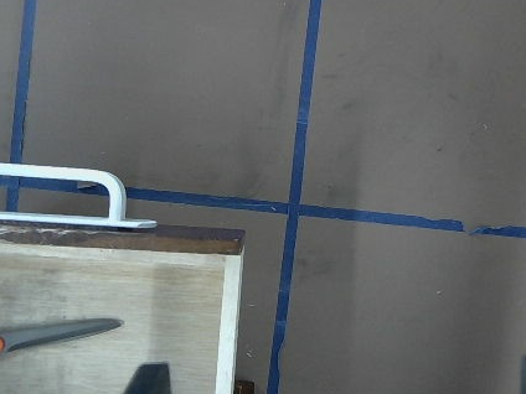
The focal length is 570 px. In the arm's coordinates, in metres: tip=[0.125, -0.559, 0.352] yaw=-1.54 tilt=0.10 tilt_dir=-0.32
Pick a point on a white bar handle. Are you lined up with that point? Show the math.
White bar handle: pixel (99, 179)
Spot straight below the gripper: (301, 226)
Error right in the image ≈ -0.125 m
Error up in the image ≈ 0.051 m
Image right, in the arm's axes = (cos(yaw), sin(yaw)) = (cos(-1.54), sin(-1.54)) = (0.031, -1.000)
Image up, in the arm's axes = (-sin(yaw), cos(yaw)) = (1.000, 0.031)
Move = error right × image right + error up × image up = -0.125 × (0.031, -1.000) + 0.051 × (1.000, 0.031) = (0.047, 0.127) m
Goal = tip + move = (0.125, -0.559) + (0.047, 0.127) = (0.172, -0.432) m
Distance to move = √(0.047² + 0.127²) = 0.135 m
Lined up (within 0.02 m)? 0.135 ≥ 0.02, so no
